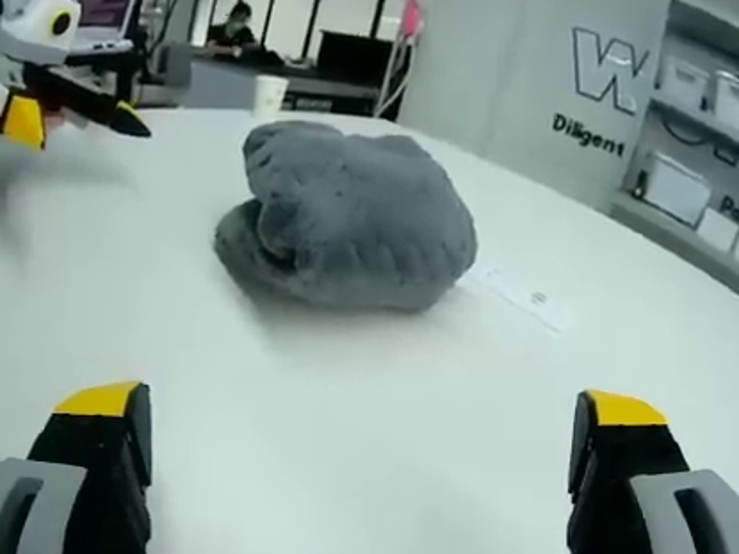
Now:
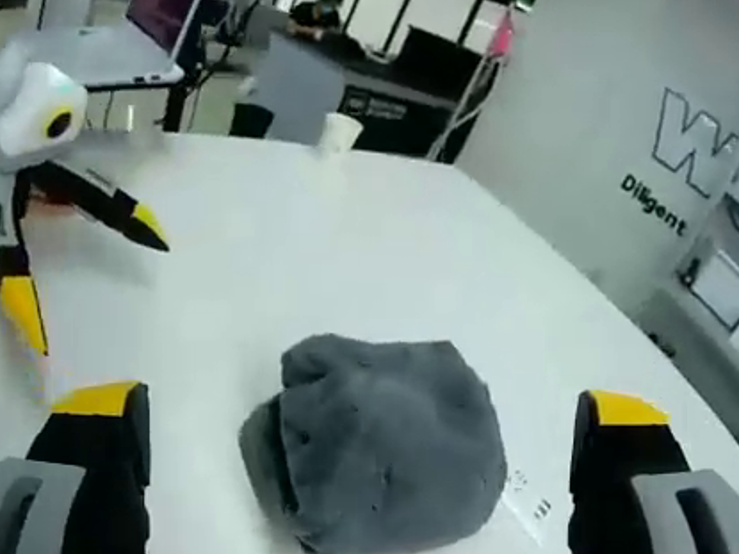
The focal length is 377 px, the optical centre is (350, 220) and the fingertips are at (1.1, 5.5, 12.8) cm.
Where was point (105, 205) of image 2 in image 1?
[93, 104]
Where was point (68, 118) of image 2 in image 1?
[68, 19]
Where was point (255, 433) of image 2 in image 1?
[233, 229]
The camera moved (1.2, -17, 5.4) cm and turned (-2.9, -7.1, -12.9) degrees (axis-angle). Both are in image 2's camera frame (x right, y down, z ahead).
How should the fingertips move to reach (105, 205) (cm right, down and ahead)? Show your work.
In image 1: (93, 104)
Lens distortion: too large to triangulate
Depth by eye ≈ 26.8 cm
Right of the camera ≈ -20.5 cm
Down from the camera ≈ -1.3 cm
Offset = (right, down, depth) − fingertips = (-20.5, -1.3, 26.8) − (1.1, 5.5, 12.8) = (-21.6, -6.8, 14.0) cm
Would the fingertips close on that exact spot? no
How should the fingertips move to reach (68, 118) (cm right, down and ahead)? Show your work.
In image 1: (68, 19)
Lens distortion: too large to triangulate
Depth by eye ≈ 19.6 cm
Right of the camera ≈ -19.1 cm
Down from the camera ≈ -7.0 cm
Offset = (right, down, depth) − fingertips = (-19.1, -7.0, 19.6) − (1.1, 5.5, 12.8) = (-20.2, -12.5, 6.8) cm
Would the fingertips close on that exact spot? no
